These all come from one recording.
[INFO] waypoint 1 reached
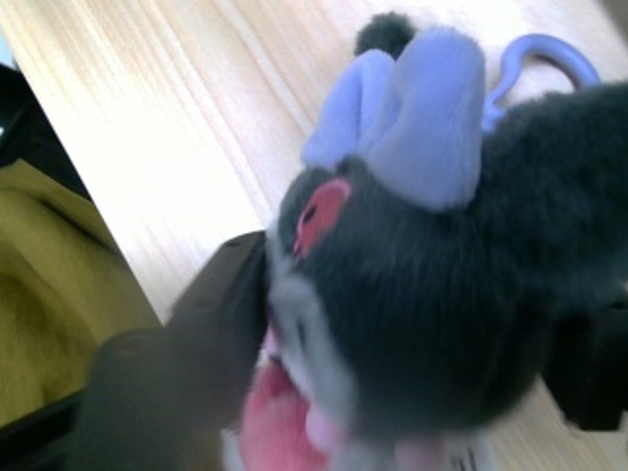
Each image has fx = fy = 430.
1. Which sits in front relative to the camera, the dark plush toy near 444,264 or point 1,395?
dark plush toy near 444,264
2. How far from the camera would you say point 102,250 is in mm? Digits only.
257
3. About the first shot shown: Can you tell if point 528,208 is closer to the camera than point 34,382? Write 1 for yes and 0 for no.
1
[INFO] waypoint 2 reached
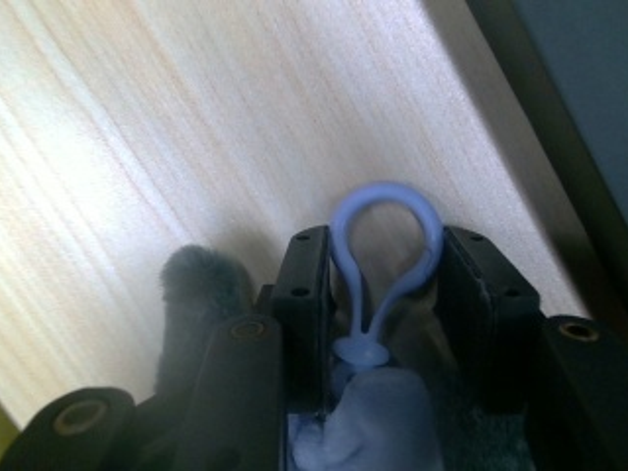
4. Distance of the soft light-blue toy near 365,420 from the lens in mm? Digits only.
78
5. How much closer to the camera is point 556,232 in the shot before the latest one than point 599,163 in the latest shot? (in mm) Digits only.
25
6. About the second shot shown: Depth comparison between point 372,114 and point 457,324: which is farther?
point 372,114
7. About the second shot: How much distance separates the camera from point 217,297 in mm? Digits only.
104
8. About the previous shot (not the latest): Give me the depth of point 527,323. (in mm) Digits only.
71
